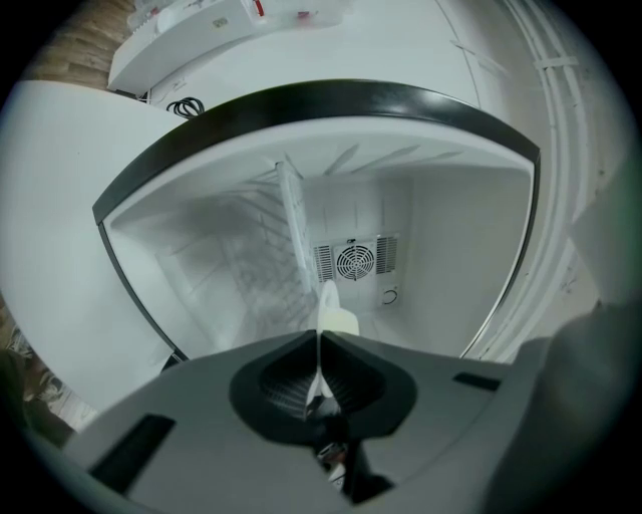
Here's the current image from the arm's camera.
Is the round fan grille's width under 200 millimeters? Yes
